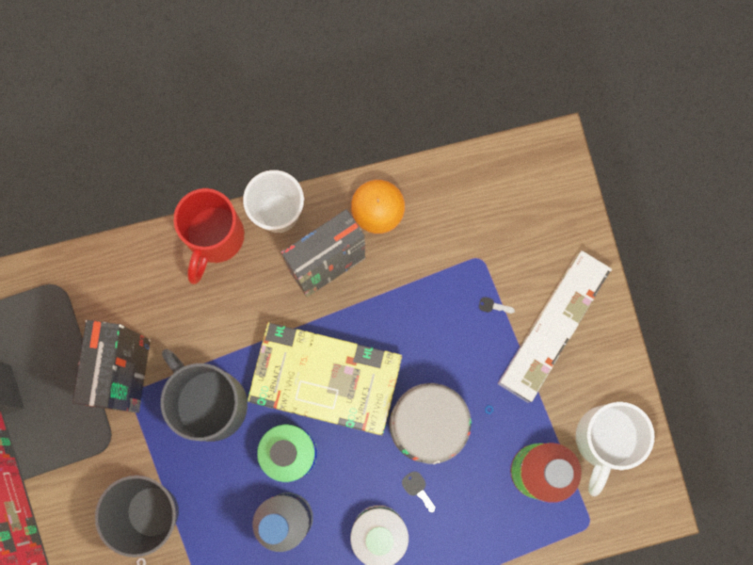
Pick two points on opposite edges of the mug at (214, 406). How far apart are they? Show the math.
Actual span ≈ 10.1 cm
Opposite edges: (163, 388), (244, 418)
Span in the image = √((244 − 163)² + (418 − 388)²) = 86 px
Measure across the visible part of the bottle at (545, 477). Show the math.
Actual span ≈ 6.3 cm
Opposite edges: (545, 443), (545, 501)
Span in the image = 501 − 443 = 58 px
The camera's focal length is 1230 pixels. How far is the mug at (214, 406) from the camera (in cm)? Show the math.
Depth = focal length × actual span ÷ span in the image = 1230 × 10.1 ÷ 86 = 144.5 cm
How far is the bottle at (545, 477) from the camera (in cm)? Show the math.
Depth = focal length × actual span ÷ span in the image = 1230 × 6.3 ÷ 58 = 133.6 cm
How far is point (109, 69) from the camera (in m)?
2.272
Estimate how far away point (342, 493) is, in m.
1.496
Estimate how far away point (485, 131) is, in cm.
225.8
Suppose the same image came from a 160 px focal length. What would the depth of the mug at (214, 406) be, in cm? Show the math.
Depth = focal length × actual span ÷ span in the image = 160 × 10.1 ÷ 86 = 18.8 cm
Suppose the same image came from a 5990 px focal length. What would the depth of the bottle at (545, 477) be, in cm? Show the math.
Depth = focal length × actual span ÷ span in the image = 5990 × 6.3 ÷ 58 = 650.6 cm
